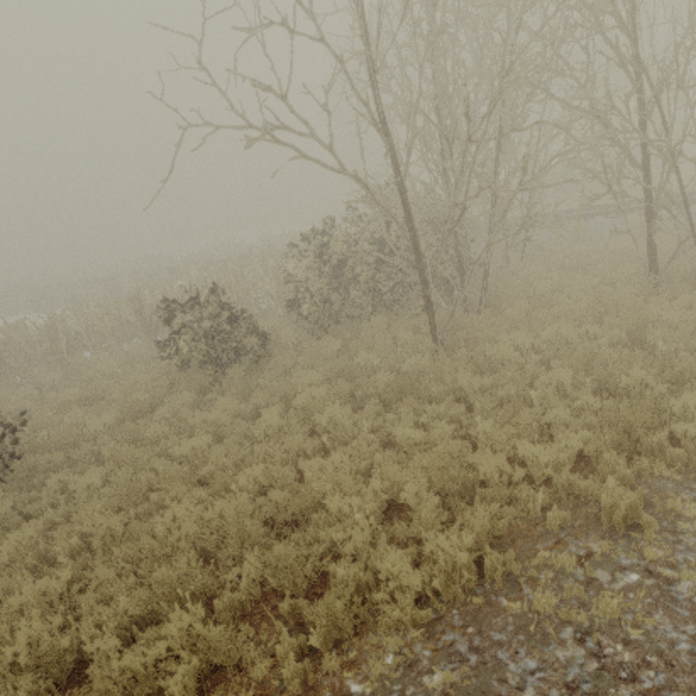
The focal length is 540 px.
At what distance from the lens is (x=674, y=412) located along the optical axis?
7066mm

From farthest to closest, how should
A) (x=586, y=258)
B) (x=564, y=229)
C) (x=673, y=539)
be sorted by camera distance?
(x=564, y=229), (x=586, y=258), (x=673, y=539)

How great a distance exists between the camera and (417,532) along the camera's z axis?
6154 millimetres

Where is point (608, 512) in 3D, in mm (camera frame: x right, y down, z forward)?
(2800, 1759, 5453)

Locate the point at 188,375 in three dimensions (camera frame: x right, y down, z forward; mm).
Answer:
(-3749, 700, 13326)

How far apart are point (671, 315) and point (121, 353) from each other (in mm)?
14628

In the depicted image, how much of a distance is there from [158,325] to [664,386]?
53.0 ft

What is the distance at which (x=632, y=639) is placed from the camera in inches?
165

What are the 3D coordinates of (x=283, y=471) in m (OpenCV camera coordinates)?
(-0.87, 1.75, 7.55)

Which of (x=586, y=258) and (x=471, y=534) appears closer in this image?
(x=471, y=534)

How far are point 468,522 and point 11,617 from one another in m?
5.24

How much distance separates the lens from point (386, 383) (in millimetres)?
9423

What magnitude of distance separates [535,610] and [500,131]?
10.0 metres

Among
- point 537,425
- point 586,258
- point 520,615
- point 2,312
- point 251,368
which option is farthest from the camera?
point 2,312

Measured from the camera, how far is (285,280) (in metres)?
14.7

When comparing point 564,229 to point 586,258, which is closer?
point 586,258

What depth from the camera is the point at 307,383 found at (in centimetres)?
1070

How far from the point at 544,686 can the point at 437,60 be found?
11522 mm

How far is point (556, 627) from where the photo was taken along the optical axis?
14.7 ft

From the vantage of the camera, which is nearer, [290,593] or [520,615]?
[520,615]

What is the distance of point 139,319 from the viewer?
62.8 feet

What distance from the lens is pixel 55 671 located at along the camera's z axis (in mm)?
5272

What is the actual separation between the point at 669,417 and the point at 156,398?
33.1 ft
